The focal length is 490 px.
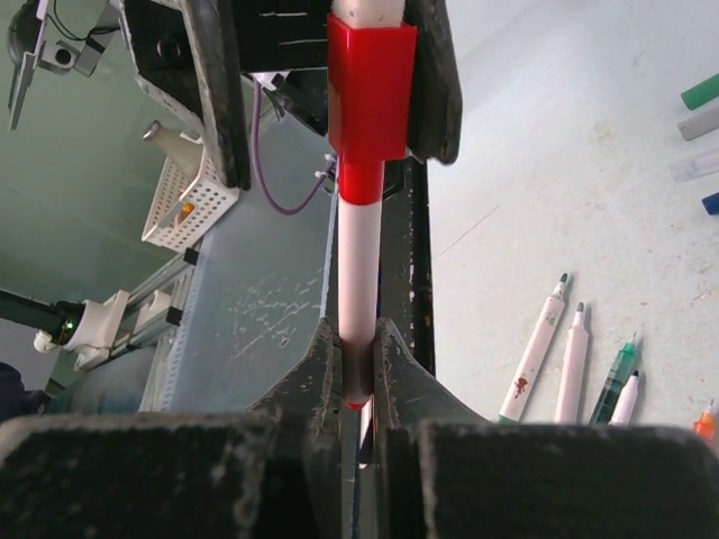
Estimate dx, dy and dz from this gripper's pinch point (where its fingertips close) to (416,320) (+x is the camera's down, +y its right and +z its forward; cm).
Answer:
(2.7, 5.0, 27.6)

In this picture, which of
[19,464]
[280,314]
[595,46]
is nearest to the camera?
[19,464]

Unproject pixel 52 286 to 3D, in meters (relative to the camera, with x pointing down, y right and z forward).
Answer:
(0.067, -1.190, 1.864)

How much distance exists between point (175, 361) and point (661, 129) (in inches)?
27.95

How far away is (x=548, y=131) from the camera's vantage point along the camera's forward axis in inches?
15.96

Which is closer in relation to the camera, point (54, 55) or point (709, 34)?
point (709, 34)

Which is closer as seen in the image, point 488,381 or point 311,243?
point 488,381

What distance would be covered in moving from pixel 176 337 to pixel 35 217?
3.917 feet

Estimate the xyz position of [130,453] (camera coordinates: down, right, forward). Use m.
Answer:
(0.013, -0.016, 0.033)

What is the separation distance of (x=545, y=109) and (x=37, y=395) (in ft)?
3.931

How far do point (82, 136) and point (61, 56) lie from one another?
0.726m

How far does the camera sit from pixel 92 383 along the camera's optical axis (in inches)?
39.30

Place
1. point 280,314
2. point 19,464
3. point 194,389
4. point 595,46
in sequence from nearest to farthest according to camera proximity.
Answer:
point 19,464 < point 595,46 < point 280,314 < point 194,389

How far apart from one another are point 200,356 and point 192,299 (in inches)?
5.99

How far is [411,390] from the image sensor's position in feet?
0.291

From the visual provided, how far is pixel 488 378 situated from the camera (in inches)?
13.73

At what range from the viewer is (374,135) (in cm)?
8.9

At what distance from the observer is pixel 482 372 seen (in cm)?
35.4

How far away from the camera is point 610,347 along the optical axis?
0.968ft

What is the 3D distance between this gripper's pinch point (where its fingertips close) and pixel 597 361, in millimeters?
212

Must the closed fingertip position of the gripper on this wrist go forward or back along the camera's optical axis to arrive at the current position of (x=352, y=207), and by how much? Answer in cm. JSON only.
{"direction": "back", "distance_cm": 4.9}

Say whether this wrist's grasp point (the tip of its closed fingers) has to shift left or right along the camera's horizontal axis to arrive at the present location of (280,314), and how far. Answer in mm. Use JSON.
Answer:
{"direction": "left", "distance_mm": 97}

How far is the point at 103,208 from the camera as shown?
166.5 cm

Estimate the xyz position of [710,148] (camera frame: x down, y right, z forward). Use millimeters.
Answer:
(-75, 219, 298)

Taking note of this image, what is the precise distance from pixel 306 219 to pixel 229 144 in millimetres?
571

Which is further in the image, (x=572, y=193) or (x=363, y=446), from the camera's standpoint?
(x=363, y=446)

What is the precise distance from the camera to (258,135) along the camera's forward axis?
0.931m
